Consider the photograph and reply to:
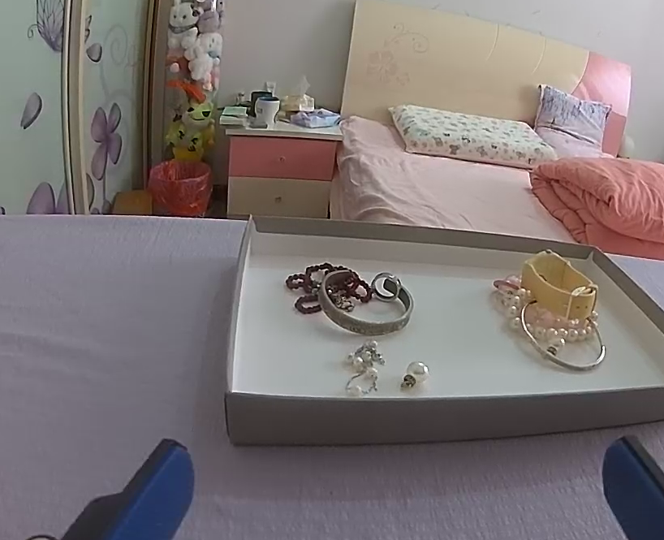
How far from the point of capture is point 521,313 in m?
0.348

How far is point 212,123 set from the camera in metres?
2.010

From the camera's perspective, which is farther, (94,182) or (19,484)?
(94,182)

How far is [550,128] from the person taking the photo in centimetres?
214.6

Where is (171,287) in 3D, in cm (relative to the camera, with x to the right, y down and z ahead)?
(-11.9, 1.2, 35.6)

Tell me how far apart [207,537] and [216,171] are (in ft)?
6.789

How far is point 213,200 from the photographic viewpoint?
219.3 cm

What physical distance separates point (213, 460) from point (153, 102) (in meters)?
2.164

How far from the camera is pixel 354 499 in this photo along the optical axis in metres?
0.214

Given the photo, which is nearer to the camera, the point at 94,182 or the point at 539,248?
the point at 539,248

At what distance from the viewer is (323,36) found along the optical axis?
81.06 inches

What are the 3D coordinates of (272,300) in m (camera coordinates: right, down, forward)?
(-0.042, 0.021, 0.351)

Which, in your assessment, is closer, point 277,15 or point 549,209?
point 549,209

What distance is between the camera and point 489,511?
210 millimetres

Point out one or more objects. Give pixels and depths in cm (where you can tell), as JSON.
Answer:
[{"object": "dark red bead bracelet", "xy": [311, 282]}, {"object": "thin silver bangle", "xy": [565, 346]}, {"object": "nightstand", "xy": [282, 157], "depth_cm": 196.1}, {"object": "cream watch", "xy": [557, 286]}, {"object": "shallow grey tray", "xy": [467, 419], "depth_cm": 23.9}, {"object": "pink bed", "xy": [524, 181], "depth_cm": 175.9}]

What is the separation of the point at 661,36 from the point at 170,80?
251.8 centimetres

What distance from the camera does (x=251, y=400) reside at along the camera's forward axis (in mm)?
220

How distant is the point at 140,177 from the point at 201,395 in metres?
2.084
